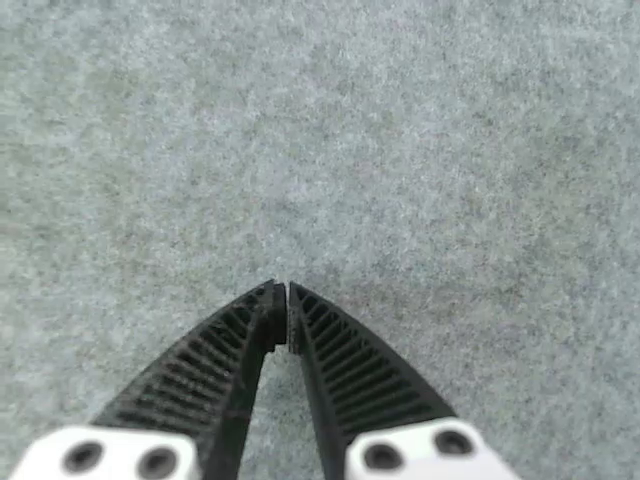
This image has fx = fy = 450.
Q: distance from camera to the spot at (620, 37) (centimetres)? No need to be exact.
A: about 15 centimetres
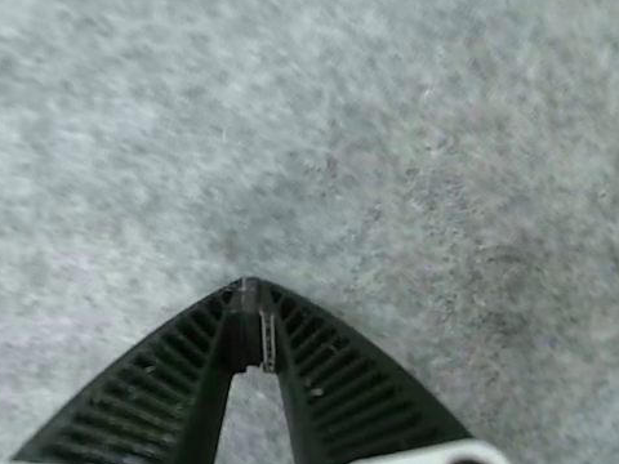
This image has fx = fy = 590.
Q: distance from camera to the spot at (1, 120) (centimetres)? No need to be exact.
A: about 10 centimetres
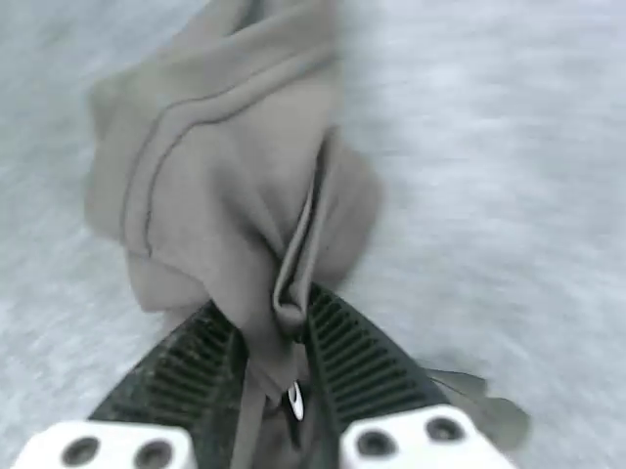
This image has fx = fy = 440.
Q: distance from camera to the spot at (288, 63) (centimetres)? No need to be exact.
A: about 15 centimetres
